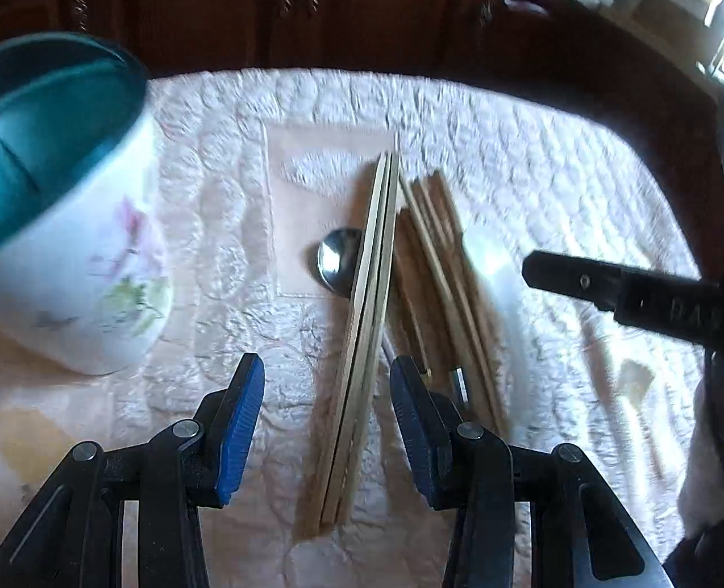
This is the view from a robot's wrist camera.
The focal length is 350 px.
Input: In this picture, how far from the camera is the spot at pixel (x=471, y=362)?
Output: 18.1 cm from the camera.
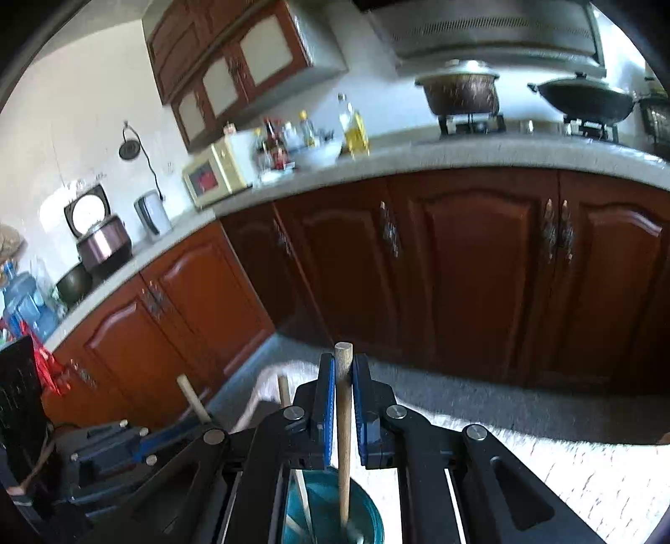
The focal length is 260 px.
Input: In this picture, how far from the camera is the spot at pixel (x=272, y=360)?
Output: 127.9 cm from the camera.
